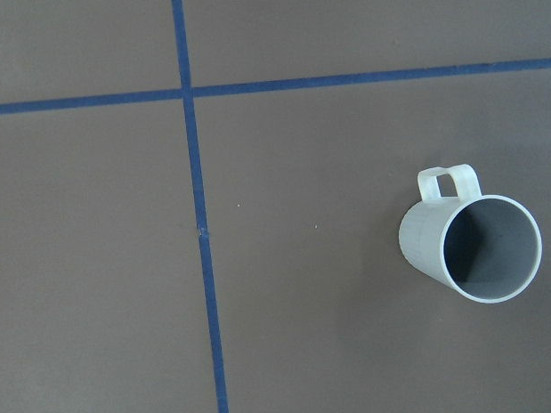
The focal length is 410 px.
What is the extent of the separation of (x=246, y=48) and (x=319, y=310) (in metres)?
0.264

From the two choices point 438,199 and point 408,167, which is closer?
point 438,199

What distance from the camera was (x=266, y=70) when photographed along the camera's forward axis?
399mm

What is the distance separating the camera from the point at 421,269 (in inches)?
15.25

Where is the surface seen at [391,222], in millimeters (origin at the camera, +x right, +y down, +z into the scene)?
(115, 15, 411)

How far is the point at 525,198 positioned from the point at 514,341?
0.147m

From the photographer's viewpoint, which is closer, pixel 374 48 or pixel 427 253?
pixel 427 253

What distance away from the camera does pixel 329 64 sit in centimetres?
40.3

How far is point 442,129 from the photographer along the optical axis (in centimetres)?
41.2

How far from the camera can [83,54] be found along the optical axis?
0.388 metres

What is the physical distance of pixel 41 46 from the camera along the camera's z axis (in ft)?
1.264

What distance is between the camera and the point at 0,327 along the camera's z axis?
390 millimetres

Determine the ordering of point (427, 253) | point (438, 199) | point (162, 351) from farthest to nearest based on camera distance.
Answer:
point (162, 351) → point (438, 199) → point (427, 253)

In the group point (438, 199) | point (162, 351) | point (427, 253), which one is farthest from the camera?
point (162, 351)

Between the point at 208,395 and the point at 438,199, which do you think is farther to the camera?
the point at 208,395

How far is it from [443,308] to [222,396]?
23.7cm

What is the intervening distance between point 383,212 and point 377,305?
3.68 inches

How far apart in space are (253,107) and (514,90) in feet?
0.862

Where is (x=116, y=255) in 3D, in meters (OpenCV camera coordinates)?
(-0.152, 0.046, 0.395)

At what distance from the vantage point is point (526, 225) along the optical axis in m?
0.327

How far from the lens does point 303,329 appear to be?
40.9 cm

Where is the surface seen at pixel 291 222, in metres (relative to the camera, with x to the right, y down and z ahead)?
(0.016, 0.016, 0.405)

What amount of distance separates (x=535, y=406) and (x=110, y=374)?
432 millimetres
